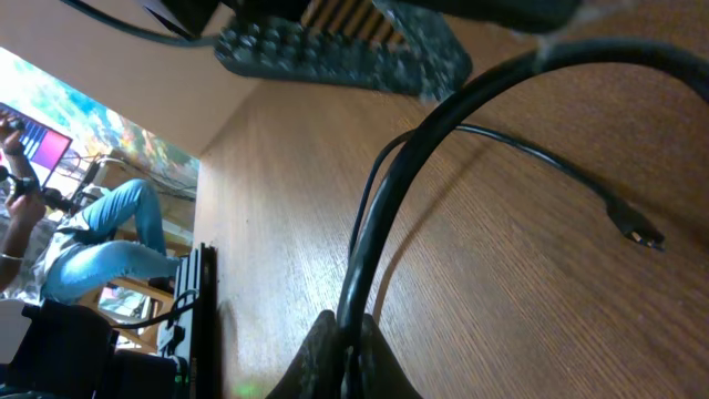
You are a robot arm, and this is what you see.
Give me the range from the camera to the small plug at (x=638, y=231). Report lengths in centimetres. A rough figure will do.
18
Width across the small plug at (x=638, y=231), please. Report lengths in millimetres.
14
